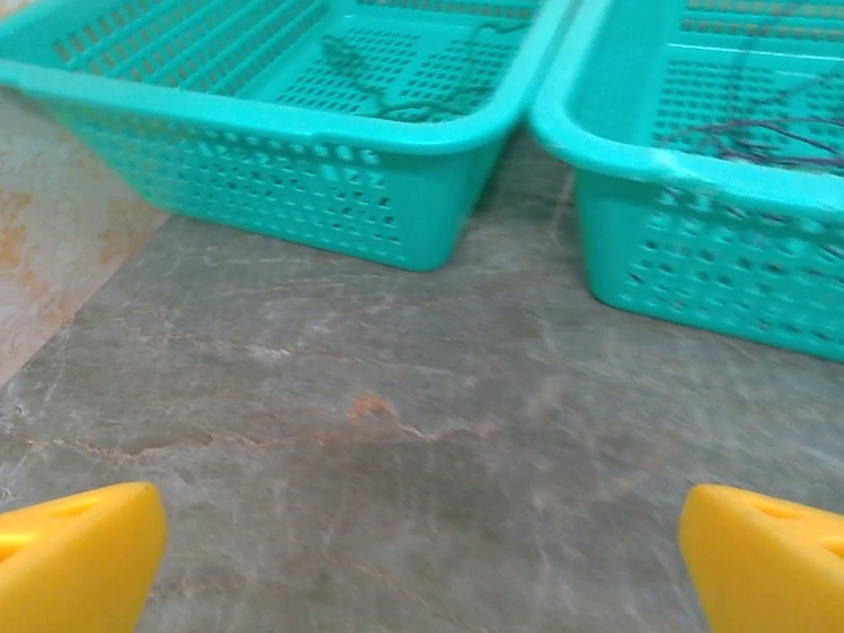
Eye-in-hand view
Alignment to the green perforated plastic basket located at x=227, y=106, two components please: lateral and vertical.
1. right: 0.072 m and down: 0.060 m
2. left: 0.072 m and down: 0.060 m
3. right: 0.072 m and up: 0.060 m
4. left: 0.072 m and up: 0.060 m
4.
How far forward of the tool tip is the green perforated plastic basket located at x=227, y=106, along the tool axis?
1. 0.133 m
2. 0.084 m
1.
